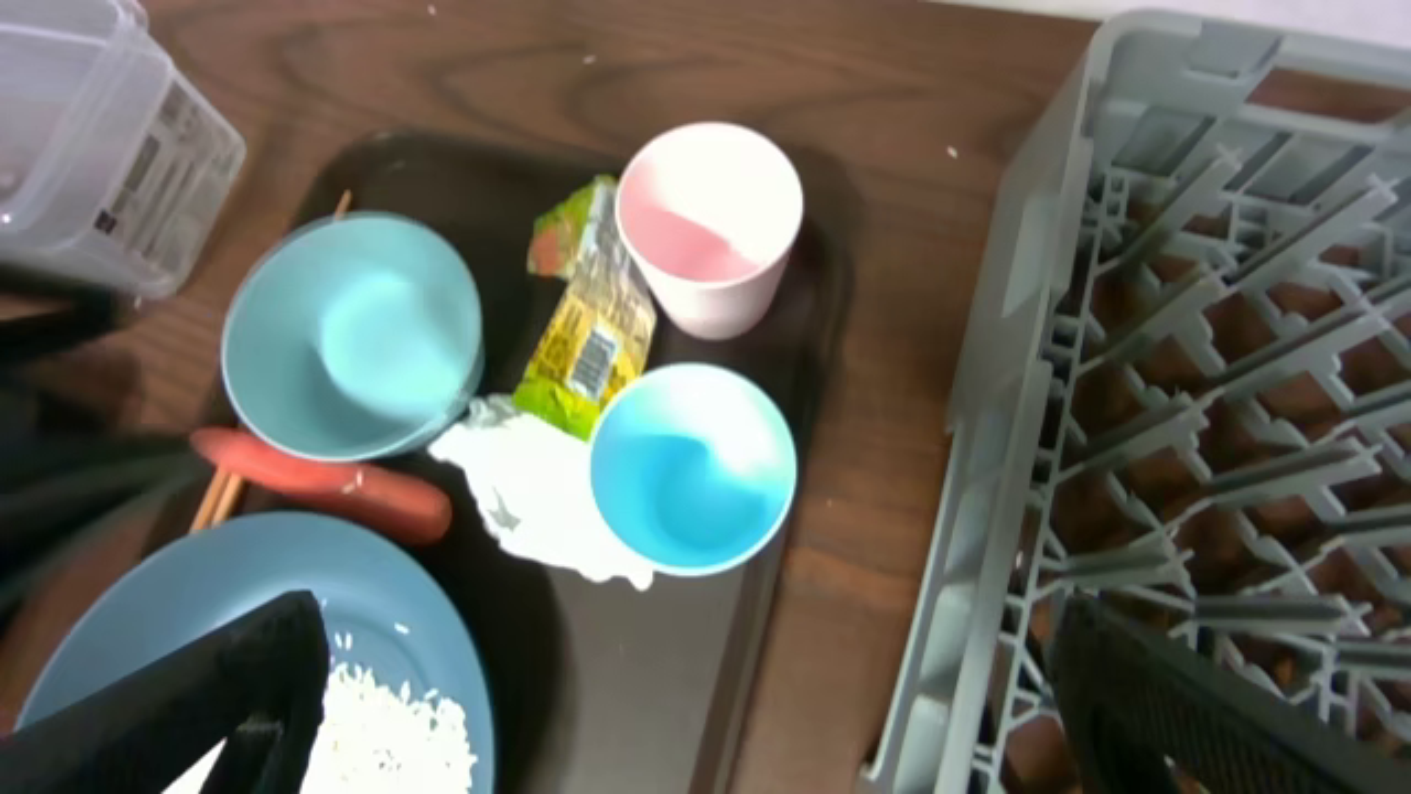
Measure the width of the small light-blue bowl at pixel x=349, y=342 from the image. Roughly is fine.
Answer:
approx. 11 cm
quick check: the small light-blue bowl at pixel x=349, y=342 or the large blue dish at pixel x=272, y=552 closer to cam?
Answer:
the large blue dish
